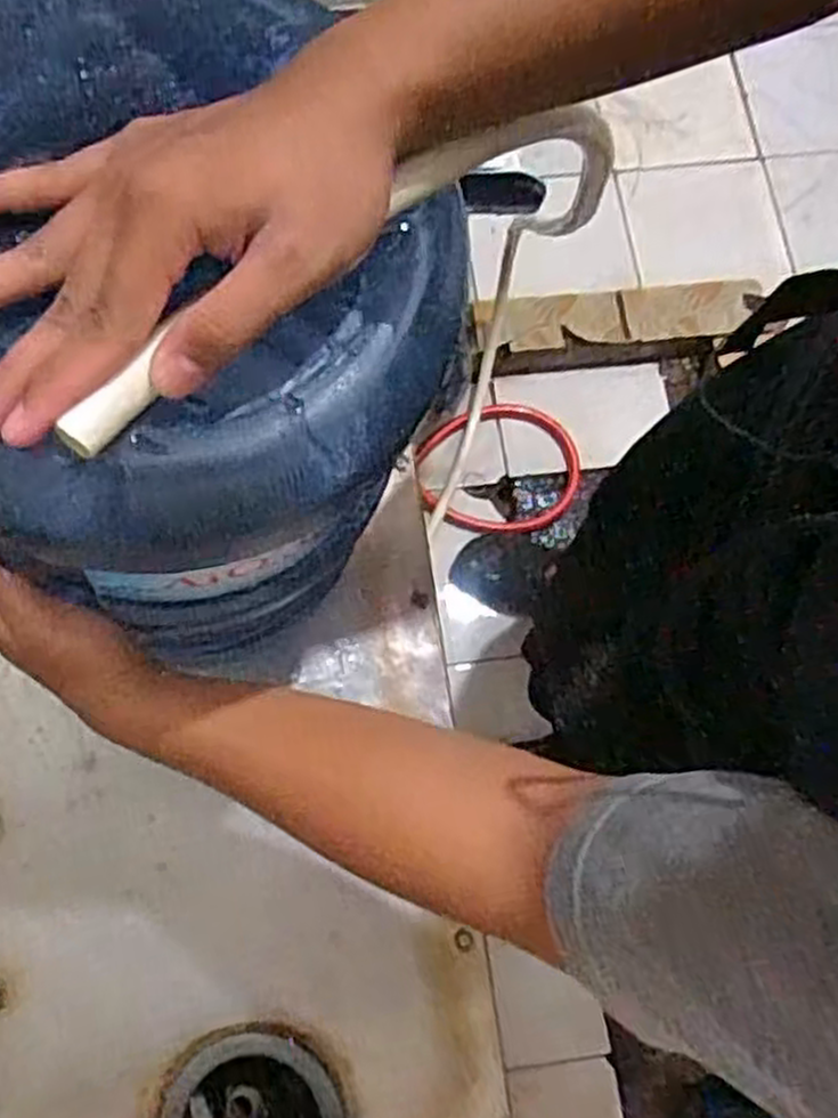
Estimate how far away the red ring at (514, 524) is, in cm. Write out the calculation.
Opposite edges: (414, 466), (581, 466)
Actual span ≈ 27.7 cm
Span in pixels = 581 − 414 = 167 px
Focal length ≈ 890 px
Depth = focal length × actual span ÷ span in pixels = 890 × 27.7 ÷ 167 = 147.6 cm
